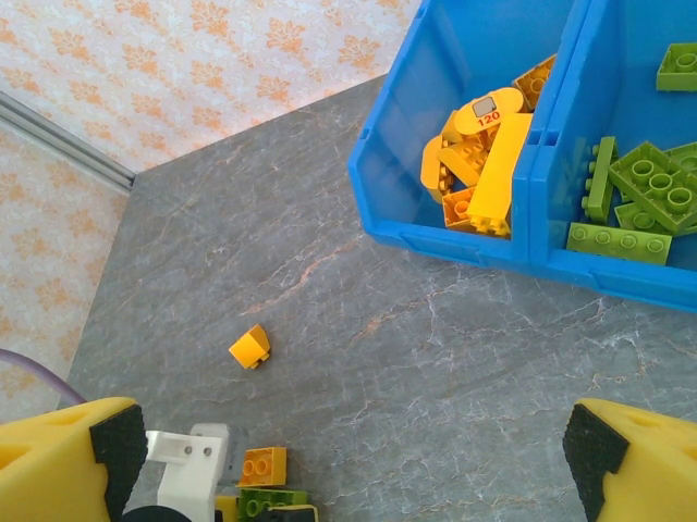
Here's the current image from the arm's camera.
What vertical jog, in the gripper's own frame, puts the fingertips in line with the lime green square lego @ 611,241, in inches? down 2.0 inches
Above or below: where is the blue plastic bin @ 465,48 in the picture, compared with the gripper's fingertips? above
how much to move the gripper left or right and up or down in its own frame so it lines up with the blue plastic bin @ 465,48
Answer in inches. right 4.6 inches, up 3.0 inches
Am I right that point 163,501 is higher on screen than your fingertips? no
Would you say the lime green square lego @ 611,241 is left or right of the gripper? right
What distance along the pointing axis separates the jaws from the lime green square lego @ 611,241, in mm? 210 millimeters
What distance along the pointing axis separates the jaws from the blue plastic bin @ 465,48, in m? 0.422 meters
